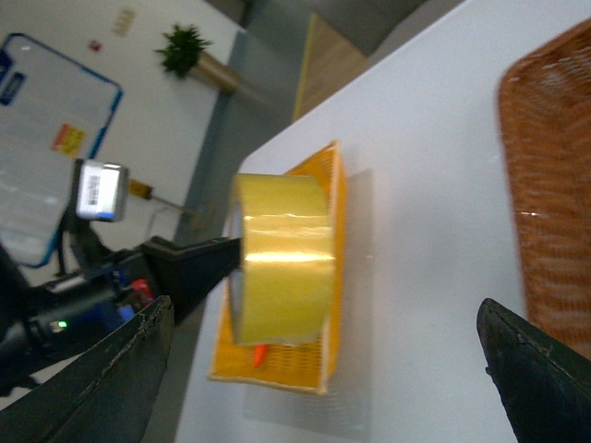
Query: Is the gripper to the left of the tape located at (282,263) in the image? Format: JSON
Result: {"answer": false}
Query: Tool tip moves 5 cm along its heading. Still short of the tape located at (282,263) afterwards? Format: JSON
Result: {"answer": true}
